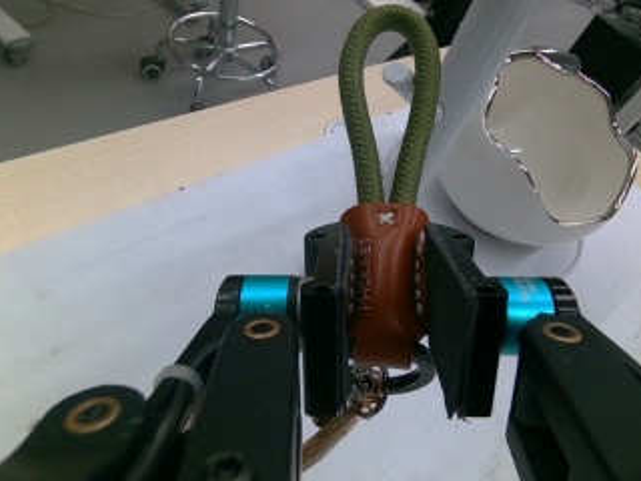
Input: Is the surface at (543, 175) more distant from the camera than 10 centimeters? Answer yes or no.
Output: yes
Input: Roughly how much farther back than the surface at (93, 283) is the surface at (441, 191)? Report lengths in cm. Answer in a sentence.
Output: Compared with the surface at (93, 283), the surface at (441, 191) is farther from the lens by 9 centimeters.
Input: Is the distance from the camera to the surface at (185, 273) greater than the distance to the surface at (185, 33)? Answer yes or no.
Output: no
Input: The surface at (249, 265) — depth? Report lengths in cm. Answer in a sentence.
Output: The distance between the lens and the surface at (249, 265) is 26 centimeters.
Input: From this vantage point, how far off is the surface at (397, 339)? Report lengths in cm. Answer in a sentence.
Output: The distance from the camera to the surface at (397, 339) is 9 centimeters.
Input: Calculate the distance from the surface at (397, 339) to the surface at (249, 265). Report lengths in cm. Answer in a sentence.
Output: A straight line from the surface at (397, 339) to the surface at (249, 265) would be 19 centimeters long.
